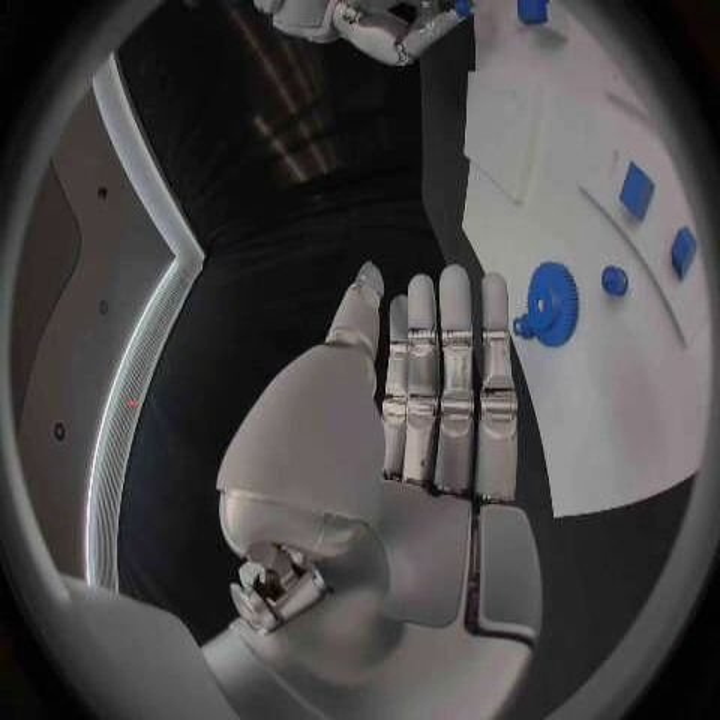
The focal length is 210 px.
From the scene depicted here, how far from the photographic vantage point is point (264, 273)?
1032 mm

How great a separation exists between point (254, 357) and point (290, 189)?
2.747 ft

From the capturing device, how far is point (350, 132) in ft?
2.575

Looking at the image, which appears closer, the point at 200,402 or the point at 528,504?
the point at 528,504

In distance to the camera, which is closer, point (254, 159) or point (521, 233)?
point (521, 233)

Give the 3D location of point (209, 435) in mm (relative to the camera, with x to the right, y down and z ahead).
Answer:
(-679, 267, 720)

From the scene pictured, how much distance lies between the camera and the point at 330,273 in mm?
926

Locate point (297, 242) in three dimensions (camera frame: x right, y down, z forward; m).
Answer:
(-0.385, -0.554, 1.079)

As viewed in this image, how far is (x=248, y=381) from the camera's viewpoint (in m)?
0.784

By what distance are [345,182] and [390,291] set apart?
66.6cm

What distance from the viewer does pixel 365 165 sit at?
931 mm

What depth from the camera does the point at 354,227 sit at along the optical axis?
1.032 m

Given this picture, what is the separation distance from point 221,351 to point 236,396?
0.259 meters

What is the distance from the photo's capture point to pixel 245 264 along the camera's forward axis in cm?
111.1

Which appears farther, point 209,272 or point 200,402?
point 209,272

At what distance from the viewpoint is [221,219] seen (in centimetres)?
108.0

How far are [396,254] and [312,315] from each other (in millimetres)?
452

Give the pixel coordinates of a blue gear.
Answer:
(551, 306)
